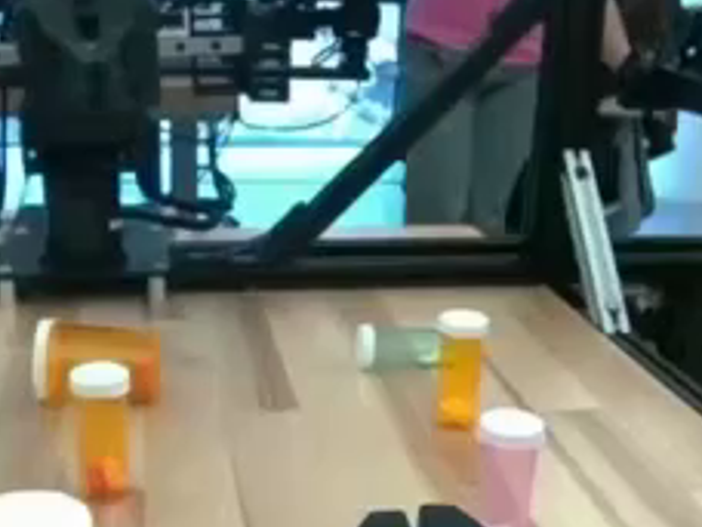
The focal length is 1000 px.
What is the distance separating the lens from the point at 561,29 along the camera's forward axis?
30.03 inches

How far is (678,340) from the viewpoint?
33.60 inches

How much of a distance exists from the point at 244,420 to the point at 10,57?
0.797 feet

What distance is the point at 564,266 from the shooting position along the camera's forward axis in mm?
812

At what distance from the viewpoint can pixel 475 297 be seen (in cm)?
77.6

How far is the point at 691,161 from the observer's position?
4.571m

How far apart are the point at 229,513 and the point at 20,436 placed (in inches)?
5.42

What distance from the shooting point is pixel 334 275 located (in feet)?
2.574

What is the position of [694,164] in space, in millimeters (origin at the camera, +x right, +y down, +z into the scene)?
(1517, -424, 4549)

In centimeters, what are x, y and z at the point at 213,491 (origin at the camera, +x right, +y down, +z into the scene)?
(-6.6, 11.0, 46.9)

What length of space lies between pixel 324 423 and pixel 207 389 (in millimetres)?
82

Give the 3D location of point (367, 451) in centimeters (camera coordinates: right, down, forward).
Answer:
(0.8, 9.9, 51.7)

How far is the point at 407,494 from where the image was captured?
0.476 m

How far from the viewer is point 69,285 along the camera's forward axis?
28.76 inches

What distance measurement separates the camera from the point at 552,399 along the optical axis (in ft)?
1.962
